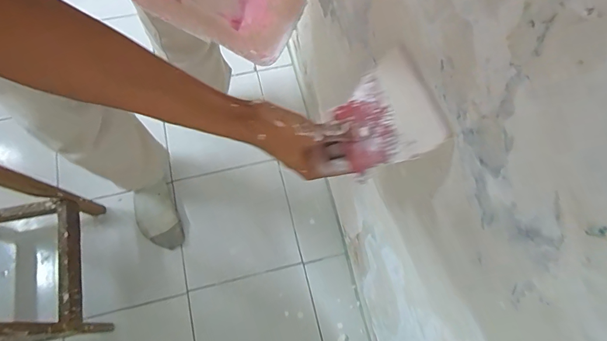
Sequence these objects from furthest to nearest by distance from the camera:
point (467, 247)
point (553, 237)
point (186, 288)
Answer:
1. point (186, 288)
2. point (467, 247)
3. point (553, 237)

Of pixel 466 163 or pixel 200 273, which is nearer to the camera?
pixel 466 163

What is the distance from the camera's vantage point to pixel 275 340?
92.9 cm

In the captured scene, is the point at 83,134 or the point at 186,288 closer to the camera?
the point at 83,134

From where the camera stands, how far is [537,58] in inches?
9.20

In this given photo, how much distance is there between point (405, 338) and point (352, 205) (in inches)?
11.66

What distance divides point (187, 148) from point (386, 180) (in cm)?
65.8

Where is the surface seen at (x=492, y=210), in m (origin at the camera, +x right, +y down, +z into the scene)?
(0.156, 0.033, 0.312)

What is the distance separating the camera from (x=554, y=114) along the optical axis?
0.765 ft

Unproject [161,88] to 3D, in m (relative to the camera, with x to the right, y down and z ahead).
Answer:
(-0.131, -0.076, 0.350)

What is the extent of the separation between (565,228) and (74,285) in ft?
2.877

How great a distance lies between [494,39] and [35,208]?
3.274 feet

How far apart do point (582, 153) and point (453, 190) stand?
15.8 centimetres

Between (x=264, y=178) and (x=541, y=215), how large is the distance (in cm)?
83.4

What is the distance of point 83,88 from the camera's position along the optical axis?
0.308m

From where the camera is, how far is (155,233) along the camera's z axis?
96.9 centimetres

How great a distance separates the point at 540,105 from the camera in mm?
241

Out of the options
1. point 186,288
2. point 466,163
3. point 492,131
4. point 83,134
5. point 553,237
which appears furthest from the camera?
point 186,288

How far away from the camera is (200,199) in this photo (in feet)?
3.364

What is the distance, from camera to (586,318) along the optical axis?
0.239 metres

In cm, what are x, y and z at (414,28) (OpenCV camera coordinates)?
(11.0, -14.0, 37.3)

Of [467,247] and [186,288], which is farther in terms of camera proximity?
[186,288]

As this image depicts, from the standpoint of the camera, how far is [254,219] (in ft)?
3.359
